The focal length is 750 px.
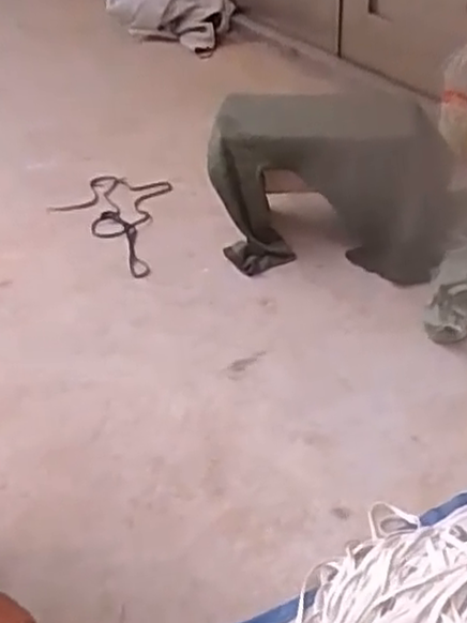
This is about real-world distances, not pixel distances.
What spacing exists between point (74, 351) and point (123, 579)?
0.459 m

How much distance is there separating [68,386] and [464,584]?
725 millimetres

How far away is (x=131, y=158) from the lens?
1700mm

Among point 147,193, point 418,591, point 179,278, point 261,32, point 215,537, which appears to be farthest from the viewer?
point 261,32

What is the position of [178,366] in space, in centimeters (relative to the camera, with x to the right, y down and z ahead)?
(-8.2, 8.9, 119.4)

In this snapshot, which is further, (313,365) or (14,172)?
(14,172)

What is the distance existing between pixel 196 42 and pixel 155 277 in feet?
3.560

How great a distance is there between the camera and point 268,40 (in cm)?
219.8

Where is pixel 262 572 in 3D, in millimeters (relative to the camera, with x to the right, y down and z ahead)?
(36, 313, 878)

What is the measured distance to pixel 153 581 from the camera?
0.904m

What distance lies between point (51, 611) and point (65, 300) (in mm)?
616

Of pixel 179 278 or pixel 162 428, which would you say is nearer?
pixel 162 428

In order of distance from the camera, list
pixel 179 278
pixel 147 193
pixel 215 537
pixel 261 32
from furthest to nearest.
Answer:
pixel 261 32 → pixel 147 193 → pixel 179 278 → pixel 215 537

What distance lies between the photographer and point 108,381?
47.32 inches

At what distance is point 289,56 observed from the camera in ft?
7.093

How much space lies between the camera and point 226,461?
102.7 centimetres

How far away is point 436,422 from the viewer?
1.020 meters

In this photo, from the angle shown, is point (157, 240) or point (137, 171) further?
point (137, 171)

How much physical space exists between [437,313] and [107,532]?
0.594 m

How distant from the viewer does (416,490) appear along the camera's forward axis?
93.8 cm

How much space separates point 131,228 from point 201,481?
2.069ft

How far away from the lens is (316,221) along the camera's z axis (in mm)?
1477

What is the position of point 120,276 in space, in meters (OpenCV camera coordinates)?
(-0.196, -0.057, 1.411)
